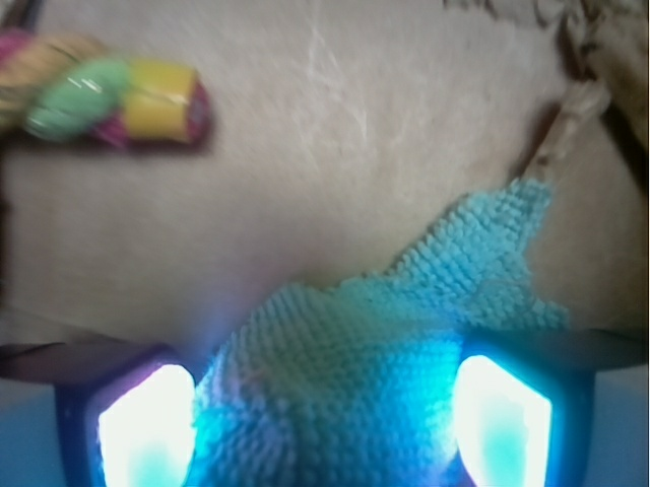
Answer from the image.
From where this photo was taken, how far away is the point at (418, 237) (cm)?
7.4 centimeters
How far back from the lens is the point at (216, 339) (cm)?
7.4 centimeters
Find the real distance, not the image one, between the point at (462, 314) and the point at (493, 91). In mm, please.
50 millimeters
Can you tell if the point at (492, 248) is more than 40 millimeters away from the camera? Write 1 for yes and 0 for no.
1
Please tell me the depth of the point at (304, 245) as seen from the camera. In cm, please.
7.2 centimeters
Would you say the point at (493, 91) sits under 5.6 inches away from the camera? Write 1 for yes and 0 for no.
1
